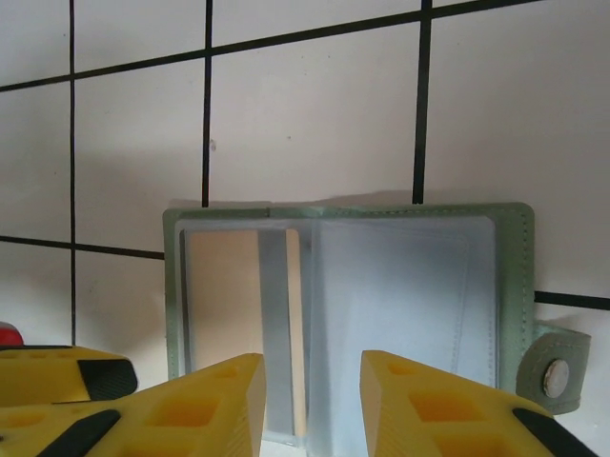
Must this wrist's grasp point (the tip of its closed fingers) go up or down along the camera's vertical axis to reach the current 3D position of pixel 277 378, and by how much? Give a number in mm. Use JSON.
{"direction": "down", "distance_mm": 26}

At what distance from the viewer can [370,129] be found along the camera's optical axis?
0.147 metres

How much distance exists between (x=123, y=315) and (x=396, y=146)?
17.1 cm

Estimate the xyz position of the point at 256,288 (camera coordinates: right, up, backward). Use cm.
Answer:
(-2.0, -2.3, -15.9)

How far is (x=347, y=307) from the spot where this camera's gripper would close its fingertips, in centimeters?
5.2

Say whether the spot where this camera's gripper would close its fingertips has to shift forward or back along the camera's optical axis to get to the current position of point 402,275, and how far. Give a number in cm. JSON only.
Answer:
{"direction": "forward", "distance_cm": 4.0}

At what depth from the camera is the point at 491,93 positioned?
12.9cm

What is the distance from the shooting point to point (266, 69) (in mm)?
165

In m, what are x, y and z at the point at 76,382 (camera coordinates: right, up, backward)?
(-0.097, -0.064, -0.159)

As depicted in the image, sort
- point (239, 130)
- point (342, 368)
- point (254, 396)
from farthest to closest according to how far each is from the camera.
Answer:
point (239, 130) → point (342, 368) → point (254, 396)

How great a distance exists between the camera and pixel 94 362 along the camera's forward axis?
6.41 inches

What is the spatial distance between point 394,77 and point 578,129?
0.064 meters

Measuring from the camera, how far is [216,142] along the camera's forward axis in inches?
7.00

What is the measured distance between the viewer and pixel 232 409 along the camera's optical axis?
0.208ft

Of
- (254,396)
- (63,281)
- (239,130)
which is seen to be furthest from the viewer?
(63,281)

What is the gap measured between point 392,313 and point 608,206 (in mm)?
76

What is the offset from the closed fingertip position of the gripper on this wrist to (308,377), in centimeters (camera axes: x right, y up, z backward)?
(-0.1, -2.4, -5.9)

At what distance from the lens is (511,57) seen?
0.415 ft

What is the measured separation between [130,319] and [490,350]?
0.179 m

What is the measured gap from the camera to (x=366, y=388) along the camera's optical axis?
8.4 cm

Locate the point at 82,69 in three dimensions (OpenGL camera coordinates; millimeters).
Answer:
(-128, 94, -215)

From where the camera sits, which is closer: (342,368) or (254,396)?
(254,396)

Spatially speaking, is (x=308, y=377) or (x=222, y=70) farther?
(x=222, y=70)

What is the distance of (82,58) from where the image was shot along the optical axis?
215 millimetres

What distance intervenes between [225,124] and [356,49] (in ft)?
0.221

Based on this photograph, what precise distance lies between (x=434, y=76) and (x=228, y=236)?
0.339 ft

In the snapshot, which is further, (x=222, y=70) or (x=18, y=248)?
(x=18, y=248)
